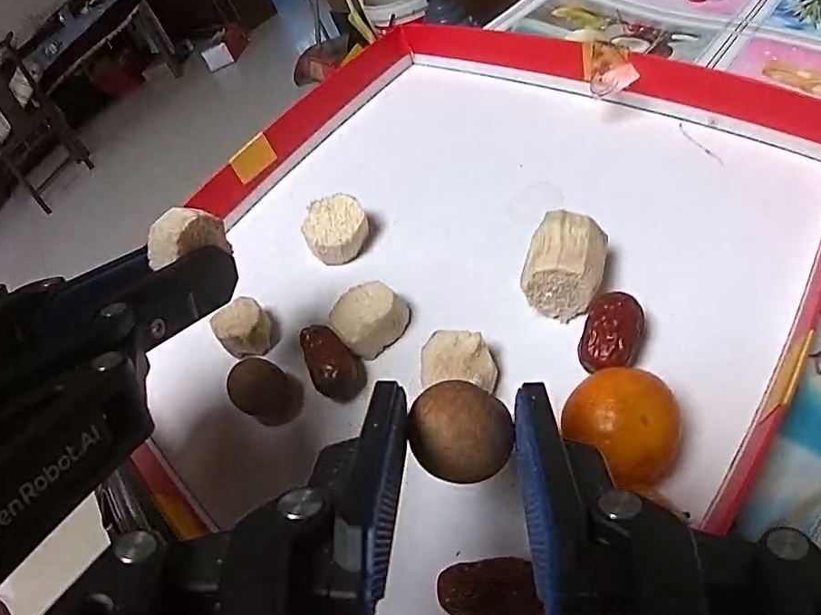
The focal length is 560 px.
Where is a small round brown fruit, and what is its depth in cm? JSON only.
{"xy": [463, 436], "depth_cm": 11.4}
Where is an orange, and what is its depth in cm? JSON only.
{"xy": [624, 411], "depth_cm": 13.1}
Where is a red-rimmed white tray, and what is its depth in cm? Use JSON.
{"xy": [715, 183], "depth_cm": 20.9}
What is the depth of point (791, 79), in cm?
24.5
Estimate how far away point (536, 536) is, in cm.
8.2
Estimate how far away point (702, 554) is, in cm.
6.7
